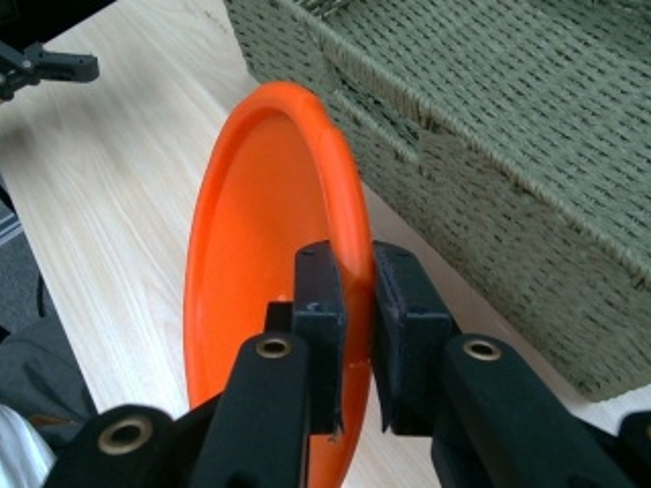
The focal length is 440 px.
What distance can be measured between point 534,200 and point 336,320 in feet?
0.49

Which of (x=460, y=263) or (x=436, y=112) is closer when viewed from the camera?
(x=436, y=112)

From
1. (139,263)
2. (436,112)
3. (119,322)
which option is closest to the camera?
(436,112)

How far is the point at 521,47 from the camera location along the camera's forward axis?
37.5cm

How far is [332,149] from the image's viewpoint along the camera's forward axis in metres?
0.11

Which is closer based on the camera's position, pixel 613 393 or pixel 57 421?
pixel 613 393

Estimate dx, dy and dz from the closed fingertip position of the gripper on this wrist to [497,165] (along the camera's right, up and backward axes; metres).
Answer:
(0.071, 0.041, -0.083)

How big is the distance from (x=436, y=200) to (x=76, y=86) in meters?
0.41

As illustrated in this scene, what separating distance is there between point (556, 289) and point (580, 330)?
0.02 meters

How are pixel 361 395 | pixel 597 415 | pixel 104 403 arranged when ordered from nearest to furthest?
1. pixel 361 395
2. pixel 597 415
3. pixel 104 403

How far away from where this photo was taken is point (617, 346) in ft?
0.66

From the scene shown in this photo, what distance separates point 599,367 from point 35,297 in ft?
4.51

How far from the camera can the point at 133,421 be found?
0.06m

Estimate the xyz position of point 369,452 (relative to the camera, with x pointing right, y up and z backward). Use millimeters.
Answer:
(25, -121, -258)

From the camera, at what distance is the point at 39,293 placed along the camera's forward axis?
119.3 cm

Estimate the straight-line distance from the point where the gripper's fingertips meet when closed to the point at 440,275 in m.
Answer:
0.20

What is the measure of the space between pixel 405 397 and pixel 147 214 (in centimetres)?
33.5

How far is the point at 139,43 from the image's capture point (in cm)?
47.4

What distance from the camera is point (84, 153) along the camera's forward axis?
0.41m

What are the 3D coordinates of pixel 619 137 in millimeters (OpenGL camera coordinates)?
(210, 76, -323)

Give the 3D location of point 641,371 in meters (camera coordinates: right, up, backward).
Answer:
(0.138, -0.056, -0.198)

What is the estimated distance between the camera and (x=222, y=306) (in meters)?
0.23

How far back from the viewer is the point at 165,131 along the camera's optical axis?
0.41 m

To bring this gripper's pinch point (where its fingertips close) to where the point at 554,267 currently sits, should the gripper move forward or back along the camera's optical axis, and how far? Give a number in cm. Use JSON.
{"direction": "forward", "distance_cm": 9.3}

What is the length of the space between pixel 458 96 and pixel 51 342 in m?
0.43

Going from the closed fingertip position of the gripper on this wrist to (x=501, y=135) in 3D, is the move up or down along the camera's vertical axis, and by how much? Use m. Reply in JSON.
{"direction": "up", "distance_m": 0.089}

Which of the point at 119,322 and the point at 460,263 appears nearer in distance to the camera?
the point at 460,263
